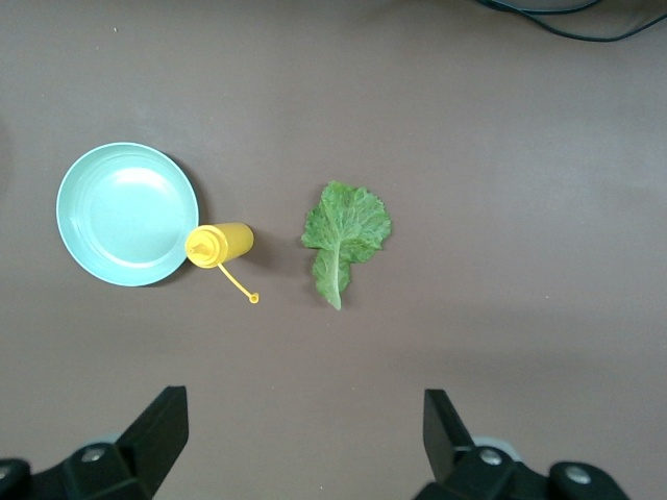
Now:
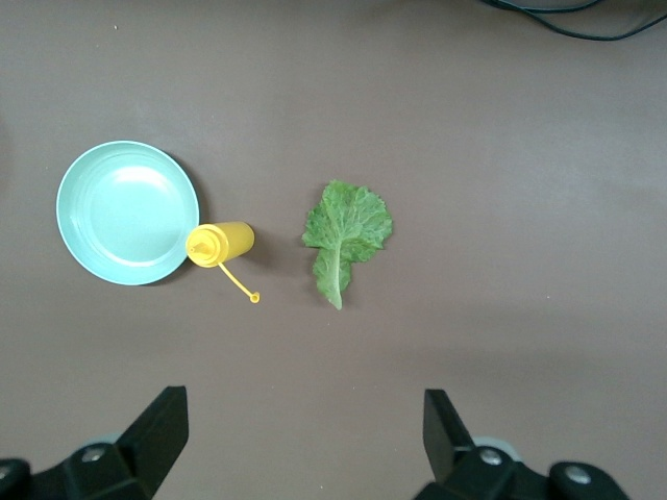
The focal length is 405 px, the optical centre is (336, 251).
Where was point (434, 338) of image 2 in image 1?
[433, 338]
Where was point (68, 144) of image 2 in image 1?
[68, 146]
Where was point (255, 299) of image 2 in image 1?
[255, 300]
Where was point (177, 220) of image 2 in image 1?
[177, 221]
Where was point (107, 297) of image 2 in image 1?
[107, 298]
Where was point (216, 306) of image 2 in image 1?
[215, 307]
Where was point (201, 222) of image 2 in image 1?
[201, 223]
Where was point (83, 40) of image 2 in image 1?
[83, 42]
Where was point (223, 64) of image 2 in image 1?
[222, 65]
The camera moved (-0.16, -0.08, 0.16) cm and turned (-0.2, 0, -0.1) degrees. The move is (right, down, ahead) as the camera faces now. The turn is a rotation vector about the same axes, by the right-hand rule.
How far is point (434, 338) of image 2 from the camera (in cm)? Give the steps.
Same point in image 1: (433, 338)
Lens distortion: small
Without the rotation = (433, 338) rotated by (0.2, 0, 0.1) degrees = (433, 337)
Parallax in x = 433 − 434 = -1 px, too small to triangulate
Depth by eye ≈ 58.9 cm
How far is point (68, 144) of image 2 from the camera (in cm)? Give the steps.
Same point in image 1: (68, 146)
Lens distortion: small
Without the rotation = (68, 146) rotated by (0.2, 0, 0.1) degrees = (68, 144)
Parallax in x = 68 − 68 = 0 px, too small to triangulate
Depth by eye ≈ 56.7 cm
